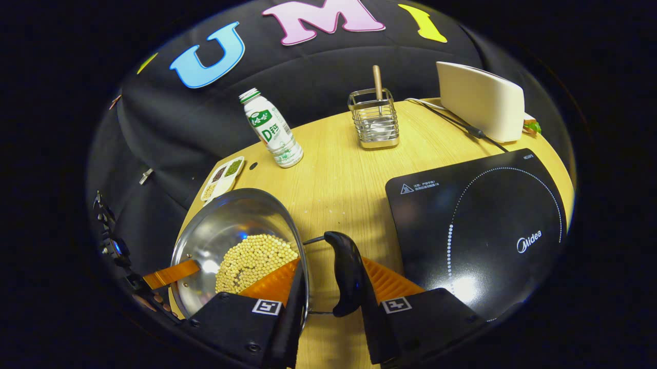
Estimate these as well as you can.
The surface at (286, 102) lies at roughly 20 inches from the camera.
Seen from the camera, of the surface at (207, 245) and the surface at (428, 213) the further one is the surface at (207, 245).
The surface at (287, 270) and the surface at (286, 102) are 23 inches apart.
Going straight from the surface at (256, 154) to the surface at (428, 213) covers 19 inches.
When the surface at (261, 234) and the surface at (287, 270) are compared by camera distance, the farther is the surface at (261, 234).
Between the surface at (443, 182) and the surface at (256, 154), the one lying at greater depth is the surface at (256, 154).
